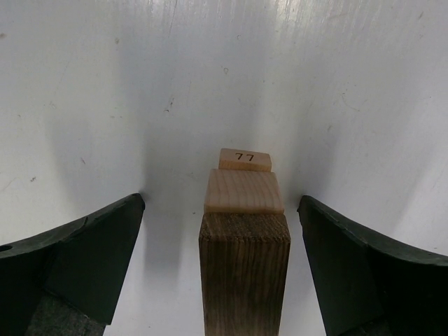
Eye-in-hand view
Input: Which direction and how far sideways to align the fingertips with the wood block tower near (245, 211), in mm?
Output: Right 11 millimeters.
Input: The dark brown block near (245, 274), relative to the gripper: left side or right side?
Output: Right.
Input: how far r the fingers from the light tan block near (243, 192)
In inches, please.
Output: Roughly 1.7 inches.
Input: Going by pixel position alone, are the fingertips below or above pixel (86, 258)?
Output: Above.
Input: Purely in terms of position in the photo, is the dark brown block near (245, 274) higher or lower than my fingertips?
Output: Lower.
